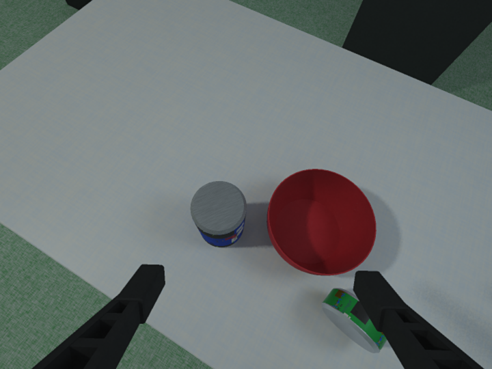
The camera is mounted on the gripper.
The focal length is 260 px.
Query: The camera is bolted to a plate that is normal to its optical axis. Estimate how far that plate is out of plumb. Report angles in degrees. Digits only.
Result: 67
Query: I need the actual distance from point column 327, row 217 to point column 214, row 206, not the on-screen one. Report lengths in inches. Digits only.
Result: 9
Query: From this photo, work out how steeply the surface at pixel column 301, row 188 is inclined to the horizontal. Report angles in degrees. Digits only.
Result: 69
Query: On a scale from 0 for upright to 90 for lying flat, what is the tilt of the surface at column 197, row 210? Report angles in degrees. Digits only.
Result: 90
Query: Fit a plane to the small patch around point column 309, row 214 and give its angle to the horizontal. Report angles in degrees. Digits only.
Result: 0
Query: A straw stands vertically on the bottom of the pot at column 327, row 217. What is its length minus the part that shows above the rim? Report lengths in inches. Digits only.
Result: 3
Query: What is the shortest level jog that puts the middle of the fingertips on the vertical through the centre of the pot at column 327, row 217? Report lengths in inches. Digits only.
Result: 6
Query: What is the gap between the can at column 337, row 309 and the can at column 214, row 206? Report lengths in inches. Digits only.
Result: 6
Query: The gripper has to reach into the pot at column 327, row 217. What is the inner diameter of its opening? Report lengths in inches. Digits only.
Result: 6
